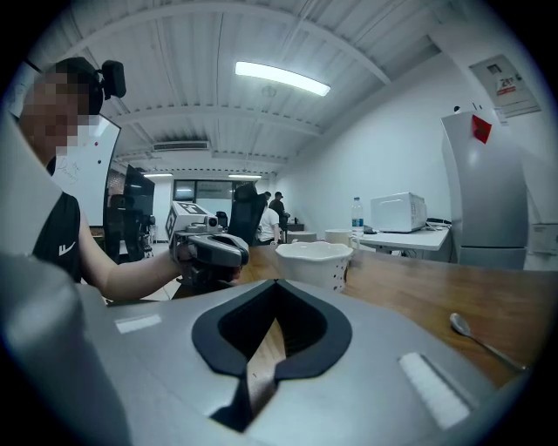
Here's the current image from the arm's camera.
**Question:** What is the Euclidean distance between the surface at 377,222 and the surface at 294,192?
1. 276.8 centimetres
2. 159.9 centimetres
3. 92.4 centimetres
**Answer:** 1

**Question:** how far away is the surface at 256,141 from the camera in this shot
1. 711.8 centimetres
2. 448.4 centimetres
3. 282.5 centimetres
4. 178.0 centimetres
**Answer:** 3

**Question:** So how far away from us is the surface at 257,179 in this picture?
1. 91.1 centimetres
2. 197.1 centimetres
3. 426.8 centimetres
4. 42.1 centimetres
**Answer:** 3

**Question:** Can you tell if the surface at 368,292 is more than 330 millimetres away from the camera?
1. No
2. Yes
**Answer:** 1

